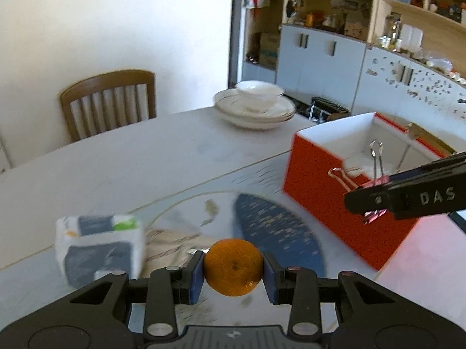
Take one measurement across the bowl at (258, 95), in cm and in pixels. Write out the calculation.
Actual size ≈ 8.9 cm
Edges: (238, 92), (277, 100)
Size in pixels = sqrt((277 - 238)^2 + (100 - 92)^2) = 40 px
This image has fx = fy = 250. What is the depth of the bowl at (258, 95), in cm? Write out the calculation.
Depth = focal length * actual size / size in pixels = 250 * 8.9 / 40 = 55.6 cm
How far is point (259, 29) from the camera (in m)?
2.485
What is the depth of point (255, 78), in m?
2.789
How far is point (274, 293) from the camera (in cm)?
9.4
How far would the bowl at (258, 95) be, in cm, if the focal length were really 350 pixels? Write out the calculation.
Depth = focal length * actual size / size in pixels = 350 * 8.9 / 40 = 77.9 cm
